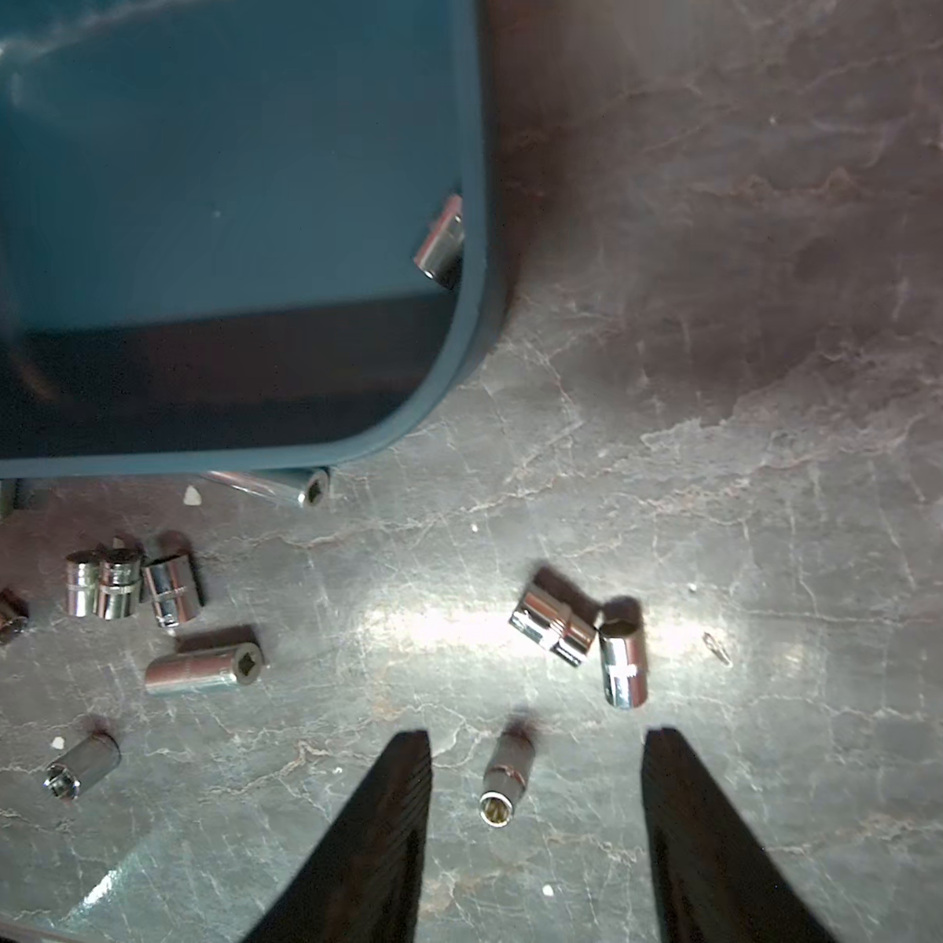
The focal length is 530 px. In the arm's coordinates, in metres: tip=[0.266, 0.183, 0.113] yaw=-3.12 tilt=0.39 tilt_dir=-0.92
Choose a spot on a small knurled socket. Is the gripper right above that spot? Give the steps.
Small knurled socket: pixel (546, 620)
Spot straight below the gripper: (596, 565)
Offset right in the picture ≈ -0.015 m
Offset up in the picture ≈ -0.016 m
Picture right, in the arm's axes = (cos(yaw), sin(yaw)) = (cos(-3.12), sin(-3.12)) = (-1.000, -0.022)
Picture up, in the arm's axes = (-sin(yaw), cos(yaw)) = (0.022, -1.000)
Move = offset right × picture right + offset up × picture up = -0.015 × (-1.000, -0.022) + (-0.016) × (0.022, -1.000) = (0.015, 0.016) m
New position = tip + move = (0.266, 0.183) + (0.015, 0.016) = (0.281, 0.199) m
Length of the move = √(0.015² + 0.016²) = 0.022 m
Lined up (within 0.02 m)? 0.022 ≥ 0.02, so no
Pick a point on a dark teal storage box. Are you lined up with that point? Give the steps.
Dark teal storage box: pixel (116, 204)
Spot straight below the gripper: (596, 565)
Offset right in the picture ≈ -0.191 m
Offset up in the picture ≈ 0.125 m
Picture right, in the arm's axes = (cos(yaw), sin(yaw)) = (cos(-3.12), sin(-3.12)) = (-1.000, -0.022)
Picture up, in the arm's axes = (-sin(yaw), cos(yaw)) = (0.022, -1.000)
Move = offset right × picture right + offset up × picture up = -0.191 × (-1.000, -0.022) + 0.125 × (0.022, -1.000) = (0.194, -0.121) m
New position = tip + move = (0.266, 0.183) + (0.194, -0.121) = (0.460, 0.062) m
Length of the move = √(0.194² + (-0.121)²) = 0.229 m
Lined up (within 0.02 m)? 0.229 ≥ 0.02, so no
